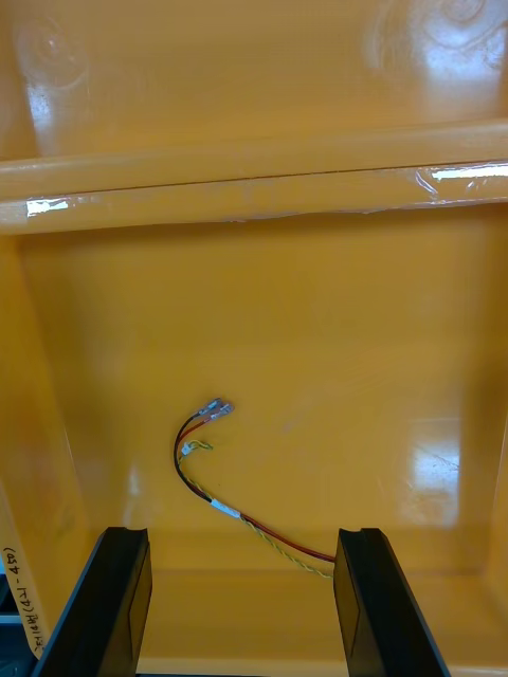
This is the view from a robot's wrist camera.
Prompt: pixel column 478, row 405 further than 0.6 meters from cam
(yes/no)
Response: no

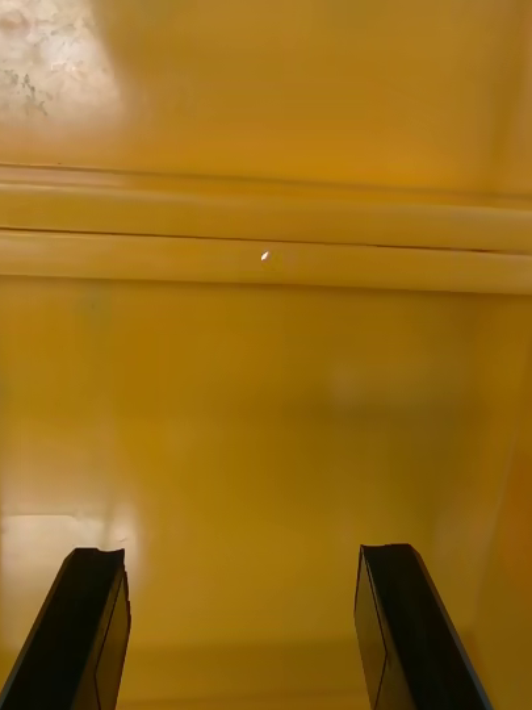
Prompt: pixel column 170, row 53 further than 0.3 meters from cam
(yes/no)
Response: no

